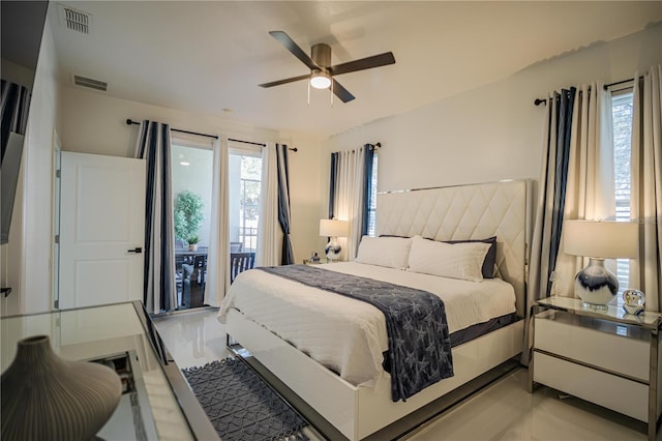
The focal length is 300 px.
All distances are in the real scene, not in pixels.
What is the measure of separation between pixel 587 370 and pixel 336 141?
14.4ft

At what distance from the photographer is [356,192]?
4750 mm

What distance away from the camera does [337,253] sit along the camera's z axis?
489cm

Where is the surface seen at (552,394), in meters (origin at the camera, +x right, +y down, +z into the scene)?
(1.76, 1.38, 2.38)

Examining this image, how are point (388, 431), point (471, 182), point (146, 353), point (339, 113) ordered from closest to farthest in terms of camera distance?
point (146, 353), point (388, 431), point (471, 182), point (339, 113)

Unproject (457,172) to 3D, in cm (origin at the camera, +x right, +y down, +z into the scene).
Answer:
(149, -56, 353)

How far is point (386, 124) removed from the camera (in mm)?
4406

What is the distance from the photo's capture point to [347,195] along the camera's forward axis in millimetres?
4996

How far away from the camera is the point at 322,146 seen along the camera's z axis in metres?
5.69

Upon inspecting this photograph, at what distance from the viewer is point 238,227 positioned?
24.2 ft

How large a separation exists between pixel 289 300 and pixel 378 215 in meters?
2.50

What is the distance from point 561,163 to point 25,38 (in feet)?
11.0

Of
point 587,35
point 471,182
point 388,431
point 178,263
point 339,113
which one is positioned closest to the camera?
point 388,431

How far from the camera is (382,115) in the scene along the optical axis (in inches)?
169

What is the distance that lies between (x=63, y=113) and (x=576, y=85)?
5.35 meters

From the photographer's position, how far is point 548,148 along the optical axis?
2756 mm

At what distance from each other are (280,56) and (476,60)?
5.92 ft

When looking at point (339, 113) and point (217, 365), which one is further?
point (339, 113)

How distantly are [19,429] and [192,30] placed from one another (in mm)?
2726

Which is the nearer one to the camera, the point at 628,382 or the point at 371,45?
the point at 628,382

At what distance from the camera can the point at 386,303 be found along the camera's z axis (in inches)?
76.4

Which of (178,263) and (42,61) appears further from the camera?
(178,263)

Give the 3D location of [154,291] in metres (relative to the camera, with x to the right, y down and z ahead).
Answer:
(-2.32, 0.93, 3.95)
